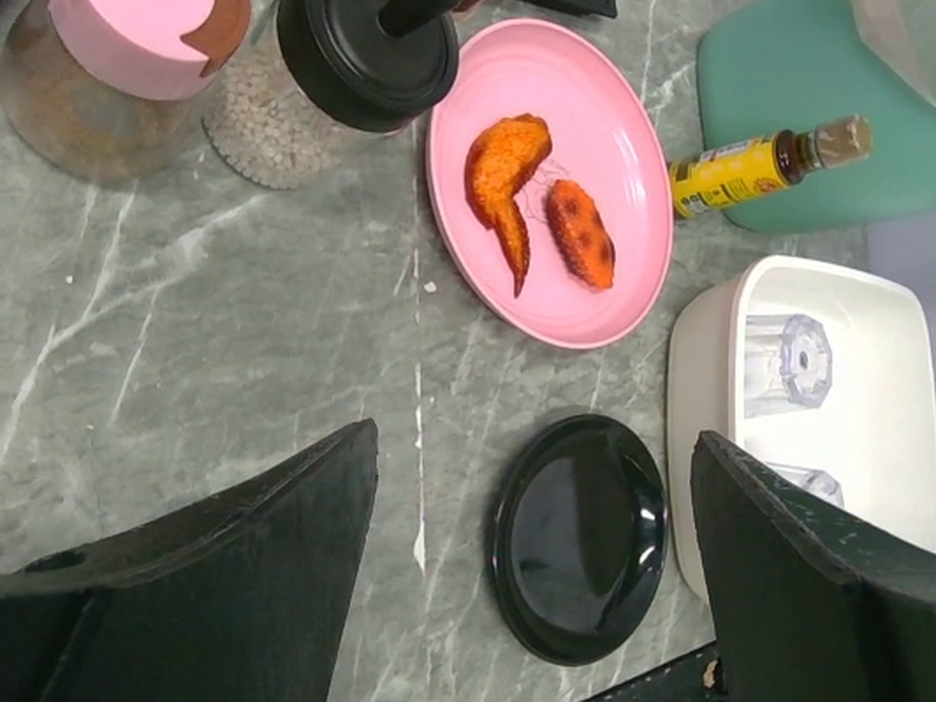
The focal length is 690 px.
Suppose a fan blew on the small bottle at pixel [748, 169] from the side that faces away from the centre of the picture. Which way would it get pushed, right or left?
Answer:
left
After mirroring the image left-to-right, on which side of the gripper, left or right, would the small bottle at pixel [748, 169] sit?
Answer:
left
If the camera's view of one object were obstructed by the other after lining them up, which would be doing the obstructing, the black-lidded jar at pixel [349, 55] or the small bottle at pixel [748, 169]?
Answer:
the black-lidded jar
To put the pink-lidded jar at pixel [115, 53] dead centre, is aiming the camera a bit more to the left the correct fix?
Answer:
yes
